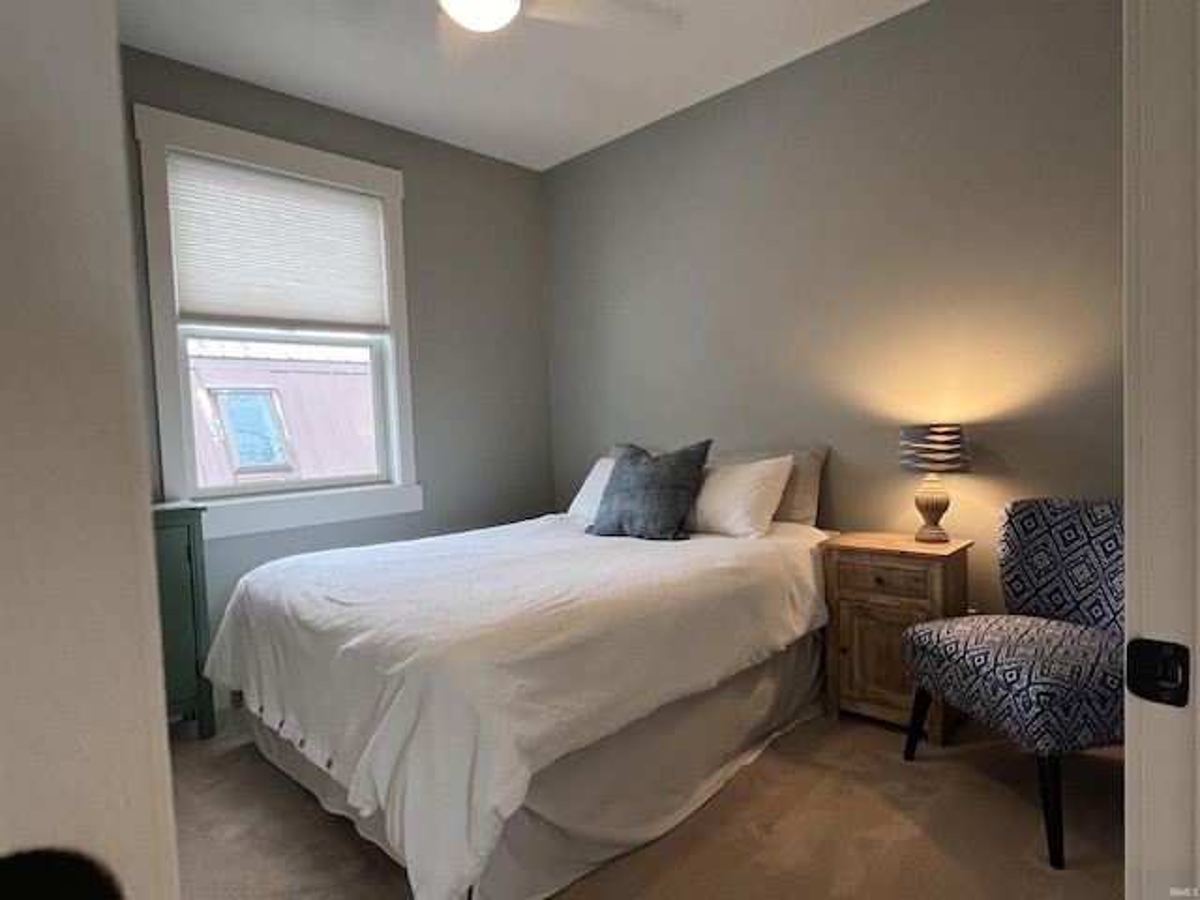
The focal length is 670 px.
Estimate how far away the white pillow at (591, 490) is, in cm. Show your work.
Endpoints: (603, 456), (579, 521)
True size ~ 35.4 cm
Size in pixels = sqrt((603 - 579)**2 + (521 - 456)**2) = 69 px
Distance from the camera = focal length * true size / size in pixels = 670 * 35.4 / 69 = 343.7 cm
